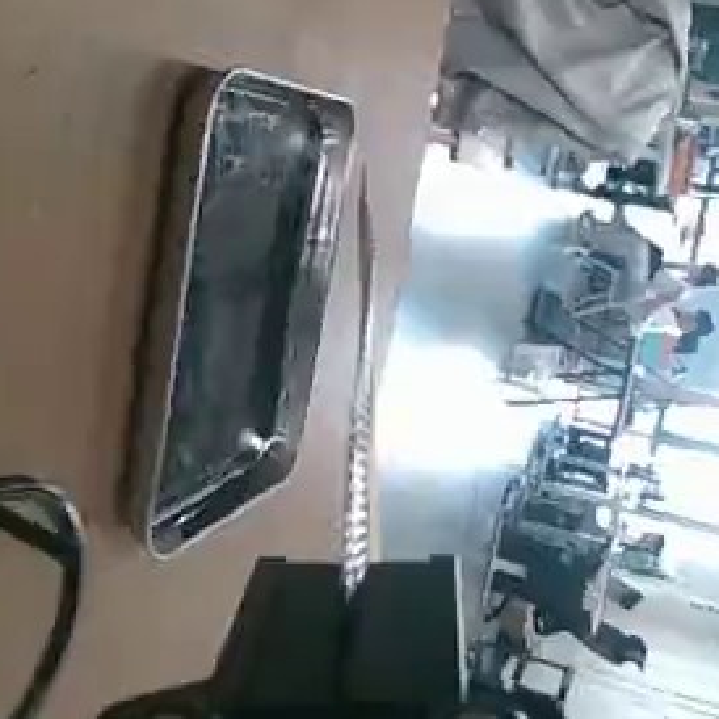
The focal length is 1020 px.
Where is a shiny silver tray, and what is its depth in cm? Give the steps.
Pixel: (263, 148)
Opposite edges: (201, 537), (270, 80)
Span in pixels = sqrt((270 - 201)^2 + (537 - 80)^2) = 462 px
Actual span: about 26.7 cm
Distance = focal length * actual span / span in pixels = 1020 * 26.7 / 462 = 58.9 cm
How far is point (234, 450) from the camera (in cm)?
65.2
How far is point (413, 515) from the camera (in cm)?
462.9
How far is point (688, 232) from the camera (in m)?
5.982
